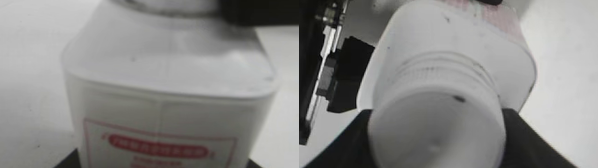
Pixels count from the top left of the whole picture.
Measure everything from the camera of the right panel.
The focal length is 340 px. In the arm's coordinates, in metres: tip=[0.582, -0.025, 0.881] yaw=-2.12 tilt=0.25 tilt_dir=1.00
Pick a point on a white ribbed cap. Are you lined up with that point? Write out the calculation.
White ribbed cap: pixel (436, 141)
Going straight down, the gripper lands at: (438, 133)
Error right in the image: about 0.006 m
Error up in the image: about 0.015 m (as if seen from straight overhead; perspective puts the point's pixel below the landing spot)
Image right, in the arm's axes = (cos(yaw), sin(yaw)) = (cos(-2.12), sin(-2.12)) = (-0.522, -0.853)
Image up, in the arm's axes = (-sin(yaw), cos(yaw)) = (0.853, -0.522)
Move = error right * image right + error up * image up = 0.006 * (-0.522, -0.853) + 0.015 * (0.853, -0.522) = (0.010, -0.013) m
Target = tip + move = (0.582, -0.025) + (0.010, -0.013) = (0.592, -0.038) m
Distance to move = sqrt(0.010^2 + (-0.013)^2) = 0.016 m
Lined up (within 0.02 m)? 0.016 < 0.02, so yes
